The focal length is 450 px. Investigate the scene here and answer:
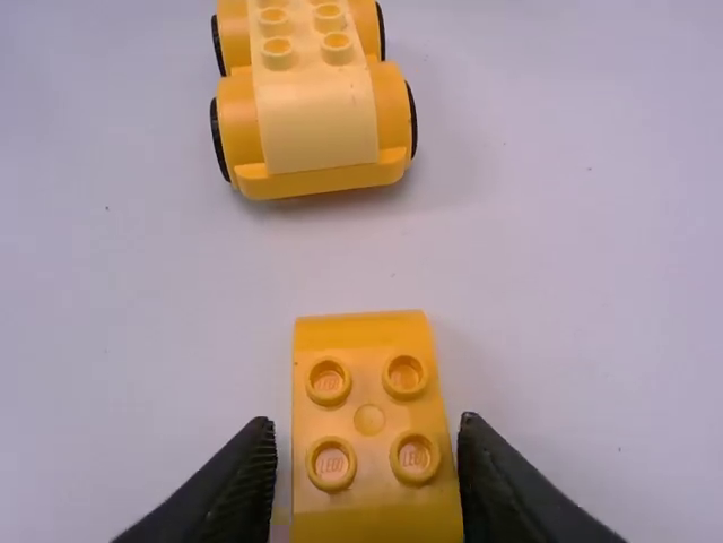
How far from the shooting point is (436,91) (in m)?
0.18

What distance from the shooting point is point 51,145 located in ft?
0.54

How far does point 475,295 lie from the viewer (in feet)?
0.43

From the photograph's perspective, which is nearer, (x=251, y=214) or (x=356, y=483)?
(x=356, y=483)

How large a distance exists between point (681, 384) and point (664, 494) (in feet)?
0.10

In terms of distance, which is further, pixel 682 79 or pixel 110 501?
pixel 682 79

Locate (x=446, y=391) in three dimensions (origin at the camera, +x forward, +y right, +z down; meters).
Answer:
(0.116, 0.022, 0.030)

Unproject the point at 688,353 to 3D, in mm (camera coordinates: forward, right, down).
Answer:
(122, 90, 21)

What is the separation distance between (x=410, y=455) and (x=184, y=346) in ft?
0.23

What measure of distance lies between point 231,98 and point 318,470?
99 mm

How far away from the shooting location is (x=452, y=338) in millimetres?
124

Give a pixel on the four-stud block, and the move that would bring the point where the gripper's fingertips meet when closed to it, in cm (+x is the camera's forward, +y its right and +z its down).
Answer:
[369,420], offset (-0.4, 0.1, -0.5)

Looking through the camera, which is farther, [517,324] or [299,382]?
[517,324]

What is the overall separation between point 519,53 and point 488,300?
130 mm

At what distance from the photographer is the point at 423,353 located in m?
0.10

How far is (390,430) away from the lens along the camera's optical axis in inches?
3.54

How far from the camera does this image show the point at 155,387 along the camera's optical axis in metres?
0.12

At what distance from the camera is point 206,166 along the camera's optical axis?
6.24 inches
